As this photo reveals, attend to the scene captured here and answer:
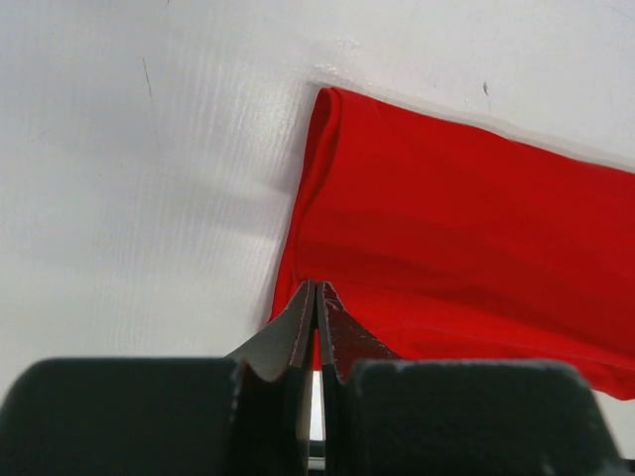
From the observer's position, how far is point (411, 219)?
0.23 meters

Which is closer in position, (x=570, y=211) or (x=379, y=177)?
(x=379, y=177)

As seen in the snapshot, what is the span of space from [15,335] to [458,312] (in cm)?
27.6

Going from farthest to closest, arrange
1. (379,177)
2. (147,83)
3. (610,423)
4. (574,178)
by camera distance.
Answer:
(610,423) > (574,178) > (379,177) > (147,83)

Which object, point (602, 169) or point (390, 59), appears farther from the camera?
point (602, 169)

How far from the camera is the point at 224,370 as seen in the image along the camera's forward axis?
0.03 meters

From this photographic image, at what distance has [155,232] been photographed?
0.711 ft

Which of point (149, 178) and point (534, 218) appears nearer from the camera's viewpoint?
point (149, 178)

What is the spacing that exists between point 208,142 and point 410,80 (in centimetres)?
11.4

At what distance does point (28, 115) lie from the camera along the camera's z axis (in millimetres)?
183

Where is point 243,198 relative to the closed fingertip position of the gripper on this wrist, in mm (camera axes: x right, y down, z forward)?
(-41, -43, 70)

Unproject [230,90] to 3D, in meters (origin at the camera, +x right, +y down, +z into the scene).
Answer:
(-0.045, -0.078, 0.196)

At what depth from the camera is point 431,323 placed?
0.27m

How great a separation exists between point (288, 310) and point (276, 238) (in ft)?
0.41

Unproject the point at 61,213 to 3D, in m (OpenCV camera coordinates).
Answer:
(-0.136, -0.016, 0.203)

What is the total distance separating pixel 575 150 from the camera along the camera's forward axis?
0.25 metres

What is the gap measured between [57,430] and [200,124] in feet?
0.63

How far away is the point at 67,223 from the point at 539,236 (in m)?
0.28

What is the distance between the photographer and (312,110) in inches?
8.20

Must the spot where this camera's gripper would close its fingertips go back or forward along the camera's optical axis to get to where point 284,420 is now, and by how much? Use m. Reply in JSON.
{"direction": "back", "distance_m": 0.098}

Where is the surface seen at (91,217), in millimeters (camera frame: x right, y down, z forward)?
(-122, -14, 207)

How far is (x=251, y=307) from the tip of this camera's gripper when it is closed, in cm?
10.8

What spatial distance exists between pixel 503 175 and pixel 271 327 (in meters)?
0.20

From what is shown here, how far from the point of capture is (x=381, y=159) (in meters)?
0.22

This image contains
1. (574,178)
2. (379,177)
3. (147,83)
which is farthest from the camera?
(574,178)

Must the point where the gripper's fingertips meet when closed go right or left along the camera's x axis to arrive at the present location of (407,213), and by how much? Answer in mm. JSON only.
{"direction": "right", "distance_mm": 54}

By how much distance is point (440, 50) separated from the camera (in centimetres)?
21.0
